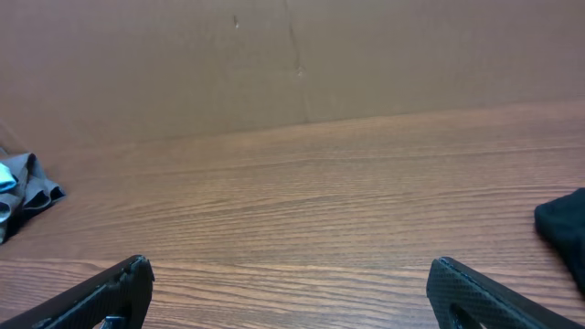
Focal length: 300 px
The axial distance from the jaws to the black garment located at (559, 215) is 0.162m.
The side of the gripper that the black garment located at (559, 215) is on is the right.
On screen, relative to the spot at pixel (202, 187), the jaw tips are lower.
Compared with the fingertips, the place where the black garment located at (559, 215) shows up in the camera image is higher.
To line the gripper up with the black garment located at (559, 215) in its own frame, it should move 0.253m to the right and 0.088m down.
